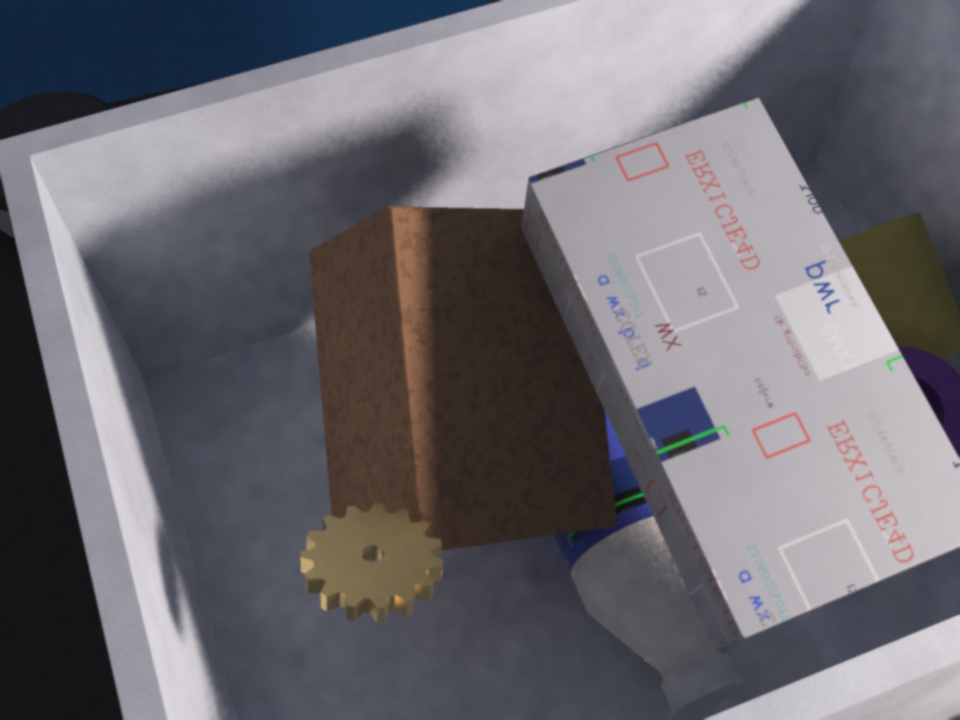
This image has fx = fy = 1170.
The distance of the box at (455, 380) from the point at (858, 608) is about 22.3 cm.
Comparing the point at (741, 407) with the point at (491, 557), the object at greater depth is the point at (491, 557).
The box at (455, 380) lies at roughly 42.6 cm from the camera.
In this image, the depth of the gear at (363, 580) is roughly 38.5 cm.
In camera coordinates, the point at (350, 123) has a depth of 48.6 cm.
From where the picture was taken, the point at (799, 53) is about 56.0 cm away.
From the look of it, the point at (632, 22) is 49.9 cm from the camera.
